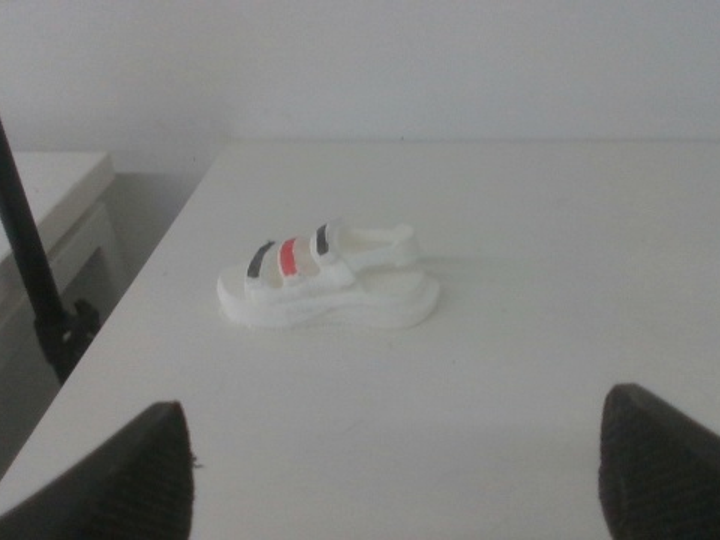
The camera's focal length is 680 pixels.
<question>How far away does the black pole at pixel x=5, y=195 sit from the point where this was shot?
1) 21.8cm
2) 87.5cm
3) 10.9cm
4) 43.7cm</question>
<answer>4</answer>
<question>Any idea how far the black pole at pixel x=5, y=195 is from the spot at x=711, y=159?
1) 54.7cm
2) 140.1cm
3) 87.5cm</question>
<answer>1</answer>
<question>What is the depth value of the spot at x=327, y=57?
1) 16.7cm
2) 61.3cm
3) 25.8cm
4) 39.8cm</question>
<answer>2</answer>
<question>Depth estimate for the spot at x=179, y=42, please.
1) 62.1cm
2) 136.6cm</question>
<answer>1</answer>
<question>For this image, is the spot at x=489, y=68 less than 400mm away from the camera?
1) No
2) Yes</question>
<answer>1</answer>
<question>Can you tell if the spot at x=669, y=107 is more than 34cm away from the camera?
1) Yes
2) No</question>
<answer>1</answer>
